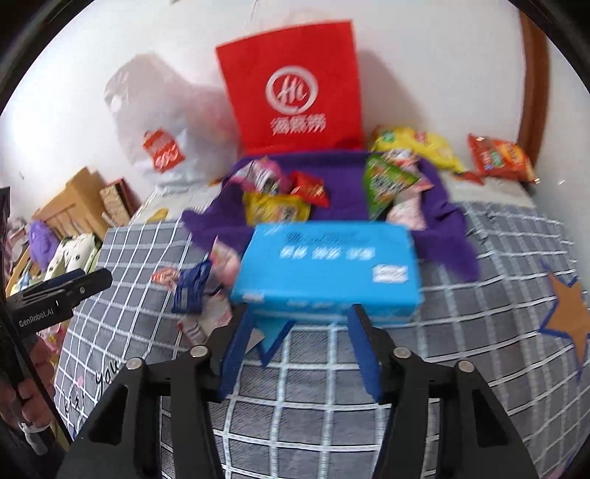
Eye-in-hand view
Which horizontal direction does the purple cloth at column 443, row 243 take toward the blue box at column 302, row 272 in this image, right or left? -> Left.
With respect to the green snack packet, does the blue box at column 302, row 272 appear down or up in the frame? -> Down.
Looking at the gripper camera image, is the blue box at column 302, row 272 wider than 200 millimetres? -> No.
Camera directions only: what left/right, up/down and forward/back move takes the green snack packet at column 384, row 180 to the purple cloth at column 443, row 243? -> Right 58 millimetres, down 76 millimetres and back 34 millimetres.
